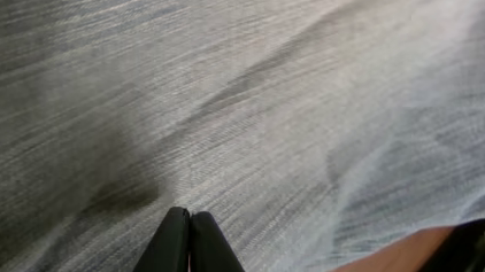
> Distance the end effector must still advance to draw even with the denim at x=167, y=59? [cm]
2.1 cm
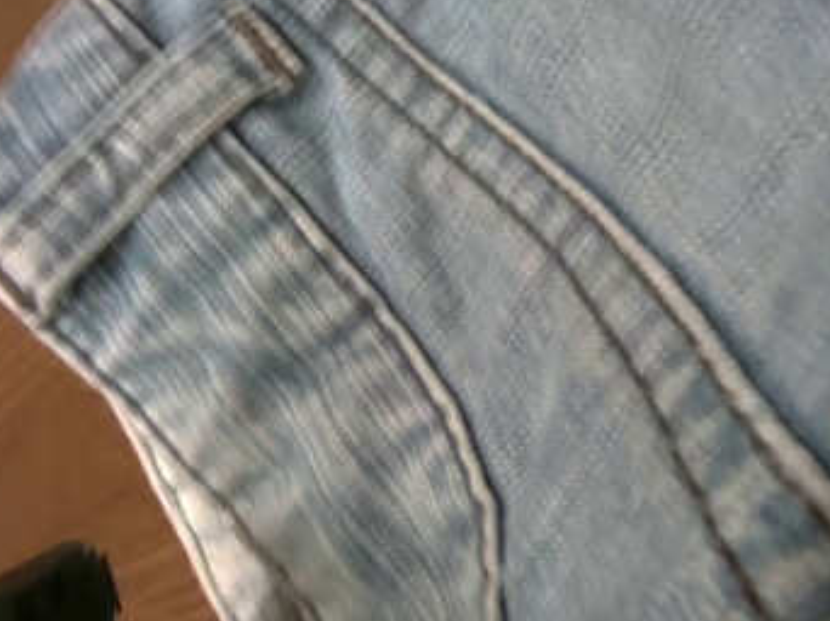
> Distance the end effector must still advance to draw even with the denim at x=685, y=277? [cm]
0.8 cm
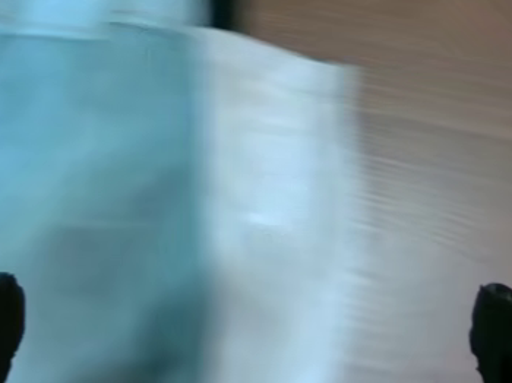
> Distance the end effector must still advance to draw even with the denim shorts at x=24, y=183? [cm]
16.4 cm
